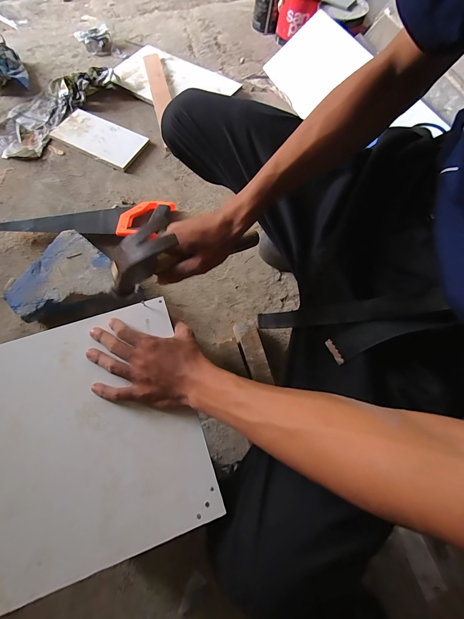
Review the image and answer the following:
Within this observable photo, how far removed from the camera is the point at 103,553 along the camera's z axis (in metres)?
0.34

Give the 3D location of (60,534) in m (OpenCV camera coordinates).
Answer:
(-0.192, 0.240, 0.339)

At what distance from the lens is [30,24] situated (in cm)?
87.8

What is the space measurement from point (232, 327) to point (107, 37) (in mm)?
1127

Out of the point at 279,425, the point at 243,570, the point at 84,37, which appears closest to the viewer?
the point at 279,425

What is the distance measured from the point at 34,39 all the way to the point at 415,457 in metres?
1.52

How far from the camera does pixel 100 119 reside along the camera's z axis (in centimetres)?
75.1

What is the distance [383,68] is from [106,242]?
59.4 cm

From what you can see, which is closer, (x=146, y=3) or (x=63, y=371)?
(x=63, y=371)

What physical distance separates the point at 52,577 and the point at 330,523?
28.8 cm

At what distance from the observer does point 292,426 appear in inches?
10.16

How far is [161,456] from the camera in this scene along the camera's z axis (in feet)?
1.23

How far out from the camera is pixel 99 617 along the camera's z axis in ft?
1.67

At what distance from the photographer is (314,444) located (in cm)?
24.3

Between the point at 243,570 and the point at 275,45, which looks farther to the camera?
the point at 275,45

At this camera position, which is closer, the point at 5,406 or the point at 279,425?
the point at 279,425

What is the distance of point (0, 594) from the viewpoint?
315 mm

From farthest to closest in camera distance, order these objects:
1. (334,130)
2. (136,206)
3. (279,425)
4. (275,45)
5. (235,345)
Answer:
(275,45) → (136,206) → (235,345) → (334,130) → (279,425)

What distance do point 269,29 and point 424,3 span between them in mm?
1088

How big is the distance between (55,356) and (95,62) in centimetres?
107.5

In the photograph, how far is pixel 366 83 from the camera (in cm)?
28.5

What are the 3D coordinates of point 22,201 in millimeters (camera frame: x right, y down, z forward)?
(-564, -293, 666)

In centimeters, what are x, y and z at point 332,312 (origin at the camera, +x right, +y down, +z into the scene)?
(12.2, -0.3, 37.6)
